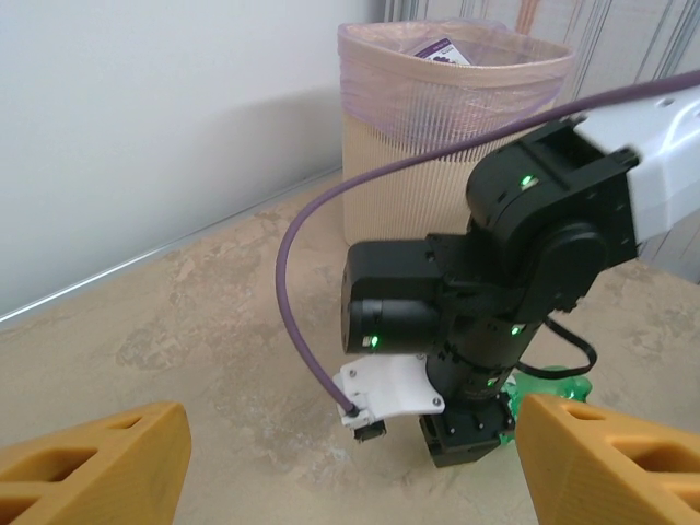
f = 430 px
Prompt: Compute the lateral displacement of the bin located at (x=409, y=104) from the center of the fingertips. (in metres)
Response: Right 0.062 m.

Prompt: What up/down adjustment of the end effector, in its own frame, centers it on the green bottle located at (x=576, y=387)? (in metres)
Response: Down 0.213 m.

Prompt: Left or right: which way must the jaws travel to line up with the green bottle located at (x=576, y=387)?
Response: Right.

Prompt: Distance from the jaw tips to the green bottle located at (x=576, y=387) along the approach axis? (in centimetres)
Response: Approx. 24.0 cm.

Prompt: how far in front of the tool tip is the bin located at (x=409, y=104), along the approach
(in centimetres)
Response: Approx. 39.6 cm.

